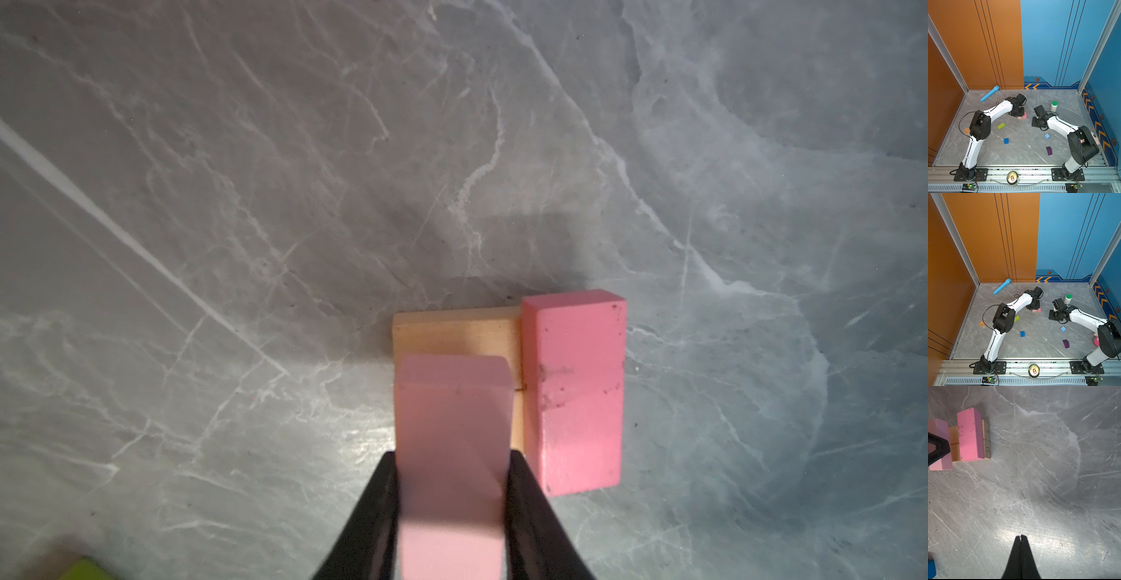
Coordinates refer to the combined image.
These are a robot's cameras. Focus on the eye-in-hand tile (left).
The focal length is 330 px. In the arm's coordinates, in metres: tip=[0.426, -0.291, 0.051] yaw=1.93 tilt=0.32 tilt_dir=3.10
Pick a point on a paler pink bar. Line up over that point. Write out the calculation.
Paler pink bar: pixel (452, 411)
Going straight down, the gripper lands at: (449, 472)
Error right in the picture: about -0.002 m
Error up in the picture: about 0.024 m
Picture right, in the arm's axes = (cos(yaw), sin(yaw)) = (cos(1.93), sin(1.93)) = (-0.352, 0.936)
Picture up, in the arm's axes = (-sin(yaw), cos(yaw)) = (-0.936, -0.352)
Move = error right * picture right + error up * picture up = -0.002 * (-0.352, 0.936) + 0.024 * (-0.936, -0.352) = (-0.022, -0.010) m
Goal = tip + move = (0.426, -0.291) + (-0.022, -0.010) = (0.404, -0.301) m
Distance to move = sqrt((-0.022)^2 + (-0.010)^2) = 0.024 m
Lined up to begin with (within 0.02 m)? 0.024 >= 0.02, so no
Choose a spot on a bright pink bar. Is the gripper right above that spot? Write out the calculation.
Bright pink bar: pixel (578, 392)
Going straight down, the gripper lands at: (449, 472)
Error right in the picture: about 0.041 m
Error up in the picture: about 0.018 m
Picture right, in the arm's axes = (cos(yaw), sin(yaw)) = (cos(1.93), sin(1.93)) = (-0.352, 0.936)
Picture up, in the arm's axes = (-sin(yaw), cos(yaw)) = (-0.936, -0.352)
Move = error right * picture right + error up * picture up = 0.041 * (-0.352, 0.936) + 0.018 * (-0.936, -0.352) = (-0.031, 0.032) m
Goal = tip + move = (0.426, -0.291) + (-0.031, 0.032) = (0.395, -0.259) m
Distance to move = sqrt((-0.031)^2 + 0.032^2) = 0.045 m
Lined up (within 0.02 m)? 0.045 >= 0.02, so no
